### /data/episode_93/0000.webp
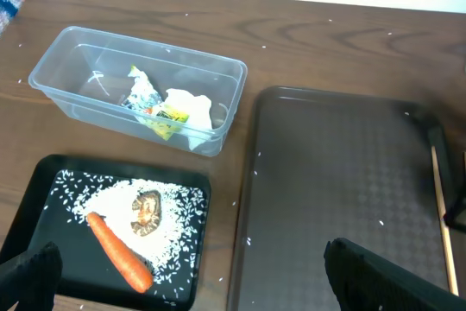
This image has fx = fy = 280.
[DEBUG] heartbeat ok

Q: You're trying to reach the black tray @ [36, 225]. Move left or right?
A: left
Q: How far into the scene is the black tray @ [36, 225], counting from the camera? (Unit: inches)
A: roughly 17 inches
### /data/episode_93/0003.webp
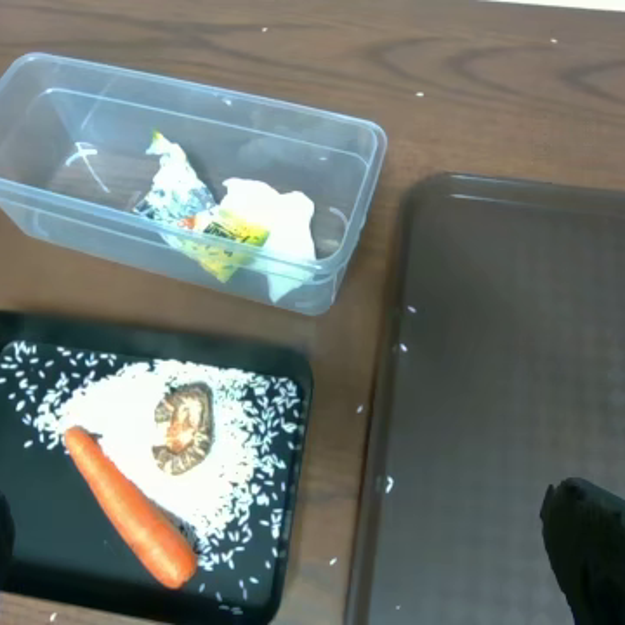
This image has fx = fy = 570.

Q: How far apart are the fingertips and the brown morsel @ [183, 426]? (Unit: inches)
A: roughly 12 inches
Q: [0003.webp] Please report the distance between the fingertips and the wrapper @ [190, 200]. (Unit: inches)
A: roughly 16 inches
